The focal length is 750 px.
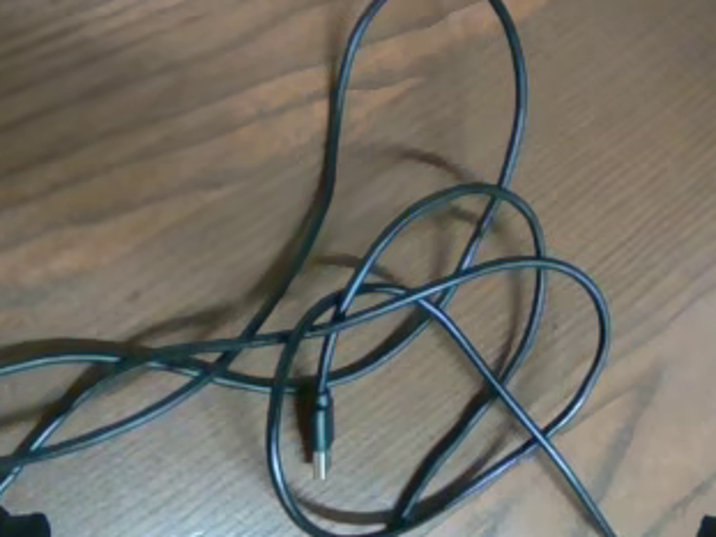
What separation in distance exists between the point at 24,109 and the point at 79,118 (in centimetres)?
2.0

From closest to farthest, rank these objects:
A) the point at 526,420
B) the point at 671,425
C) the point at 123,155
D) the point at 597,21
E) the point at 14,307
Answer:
1. the point at 14,307
2. the point at 123,155
3. the point at 526,420
4. the point at 671,425
5. the point at 597,21

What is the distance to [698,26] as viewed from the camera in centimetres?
41.2

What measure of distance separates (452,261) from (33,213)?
173 mm

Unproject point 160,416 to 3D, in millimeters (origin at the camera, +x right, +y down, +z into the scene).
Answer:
(-75, 56, 283)

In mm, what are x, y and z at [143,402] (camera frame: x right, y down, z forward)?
(-80, 50, 282)

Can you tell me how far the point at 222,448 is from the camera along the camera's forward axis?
289 mm

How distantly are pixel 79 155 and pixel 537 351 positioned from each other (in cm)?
21.3

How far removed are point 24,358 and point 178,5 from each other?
0.505 feet

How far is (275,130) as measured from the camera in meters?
0.318

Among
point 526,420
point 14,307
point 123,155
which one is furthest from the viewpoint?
point 526,420

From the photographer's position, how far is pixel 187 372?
28.7 centimetres

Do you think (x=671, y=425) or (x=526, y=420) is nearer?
(x=526, y=420)

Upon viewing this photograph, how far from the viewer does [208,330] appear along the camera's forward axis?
11.62 inches

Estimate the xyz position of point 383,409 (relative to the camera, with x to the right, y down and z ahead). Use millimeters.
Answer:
(11, 59, 314)

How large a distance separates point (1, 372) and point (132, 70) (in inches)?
4.98

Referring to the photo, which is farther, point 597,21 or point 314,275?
point 597,21

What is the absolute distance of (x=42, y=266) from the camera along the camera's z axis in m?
0.278

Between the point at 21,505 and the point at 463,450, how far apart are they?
0.574 feet

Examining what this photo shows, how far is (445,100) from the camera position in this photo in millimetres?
349

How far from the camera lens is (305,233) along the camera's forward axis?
0.315 meters

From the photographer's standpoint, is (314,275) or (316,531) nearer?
(316,531)

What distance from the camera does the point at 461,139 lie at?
349 mm
